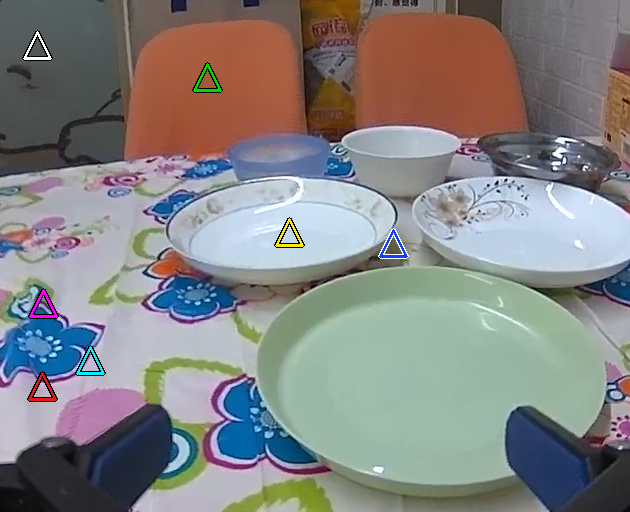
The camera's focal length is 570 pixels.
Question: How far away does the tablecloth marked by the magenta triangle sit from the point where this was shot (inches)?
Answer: 14.7

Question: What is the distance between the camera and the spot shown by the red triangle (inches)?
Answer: 11.6

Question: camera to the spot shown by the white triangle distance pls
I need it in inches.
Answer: 57.7

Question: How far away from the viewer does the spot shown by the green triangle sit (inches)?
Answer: 41.9

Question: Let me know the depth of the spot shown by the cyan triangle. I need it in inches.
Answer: 12.4

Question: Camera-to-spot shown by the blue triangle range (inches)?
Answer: 17.4

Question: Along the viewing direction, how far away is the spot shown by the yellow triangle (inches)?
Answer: 18.4

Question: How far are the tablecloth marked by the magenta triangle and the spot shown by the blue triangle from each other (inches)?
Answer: 10.6

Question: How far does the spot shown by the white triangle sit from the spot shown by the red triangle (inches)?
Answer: 60.1

